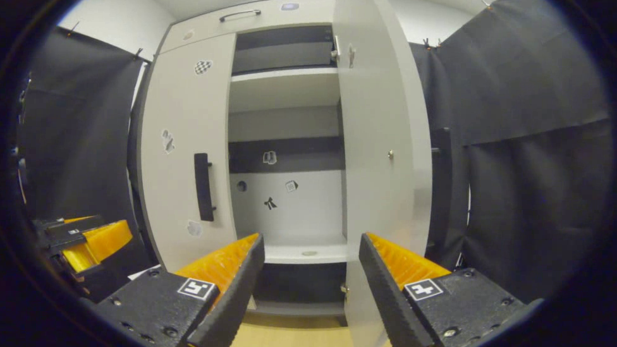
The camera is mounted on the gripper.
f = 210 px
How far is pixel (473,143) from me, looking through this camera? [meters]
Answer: 0.756 meters.
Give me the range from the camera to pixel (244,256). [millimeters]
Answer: 118 millimeters.
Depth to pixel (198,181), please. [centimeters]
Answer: 33.4 centimeters.
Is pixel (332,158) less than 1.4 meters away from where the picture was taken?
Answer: Yes.
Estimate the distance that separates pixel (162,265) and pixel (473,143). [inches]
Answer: 52.5 inches.
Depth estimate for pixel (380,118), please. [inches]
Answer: 6.6 inches.
